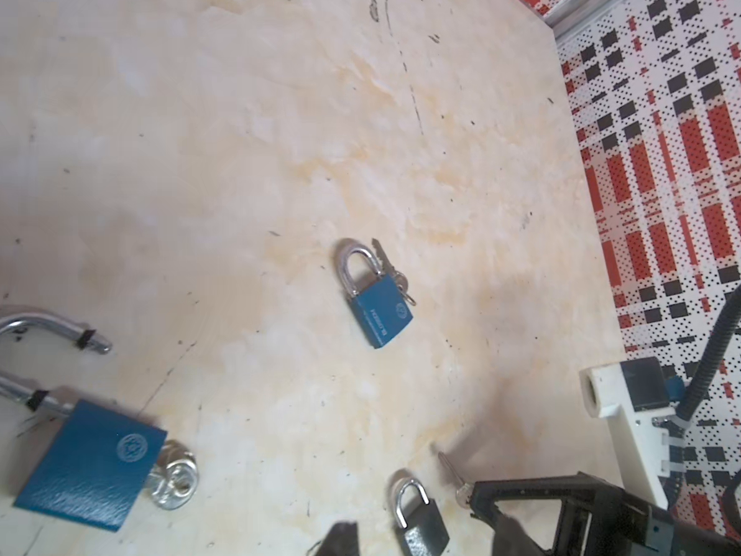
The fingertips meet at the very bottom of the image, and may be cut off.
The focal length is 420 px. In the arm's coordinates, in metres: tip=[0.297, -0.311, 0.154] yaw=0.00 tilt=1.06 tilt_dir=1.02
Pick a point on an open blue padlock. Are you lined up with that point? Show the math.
Open blue padlock: pixel (90, 454)
Spot straight below the gripper: (206, 518)
Error right in the image ≈ -0.050 m
Error up in the image ≈ 0.023 m
Image right, in the arm's axes = (cos(yaw), sin(yaw)) = (cos(0.00), sin(0.00)) = (1.000, 0.000)
Image up, in the arm's axes = (-sin(yaw), cos(yaw)) = (0.000, 1.000)
Move = error right * image right + error up * image up = -0.050 * (1.000, 0.000) + 0.023 * (0.000, 1.000) = (-0.050, 0.023) m
New position = tip + move = (0.297, -0.311) + (-0.050, 0.023) = (0.247, -0.288) m
Length of the move = sqrt((-0.050)^2 + 0.023^2) = 0.055 m
Lined up (within 0.02 m)? 0.055 >= 0.02, so no
